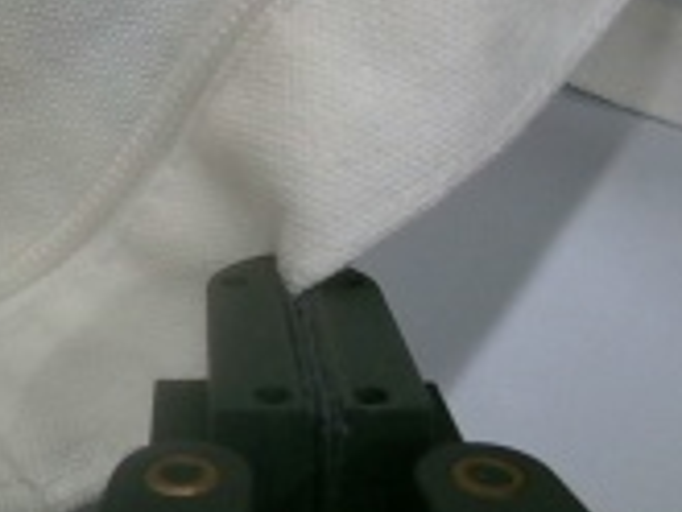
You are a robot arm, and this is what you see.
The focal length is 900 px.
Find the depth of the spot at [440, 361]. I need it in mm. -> Its depth is about 163 mm.
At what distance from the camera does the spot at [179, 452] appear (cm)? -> Approximately 7.1 cm.
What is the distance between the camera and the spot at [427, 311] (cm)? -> Maybe 16.8 cm.
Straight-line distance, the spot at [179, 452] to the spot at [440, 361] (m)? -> roughly 0.097 m
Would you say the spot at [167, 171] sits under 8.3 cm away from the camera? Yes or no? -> No
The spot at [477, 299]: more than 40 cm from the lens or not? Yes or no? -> No
